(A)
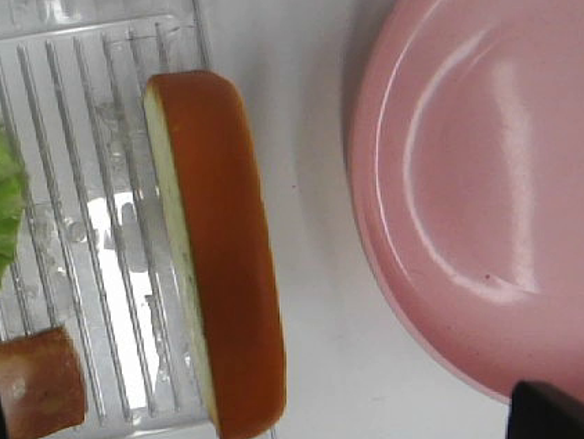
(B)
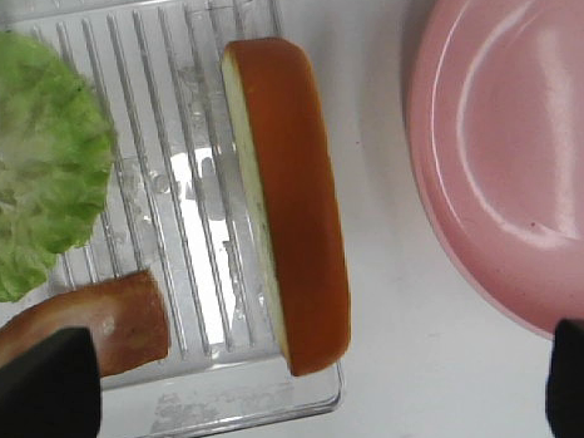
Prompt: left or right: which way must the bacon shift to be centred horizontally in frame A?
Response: Right

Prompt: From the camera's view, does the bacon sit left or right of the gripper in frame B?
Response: Left

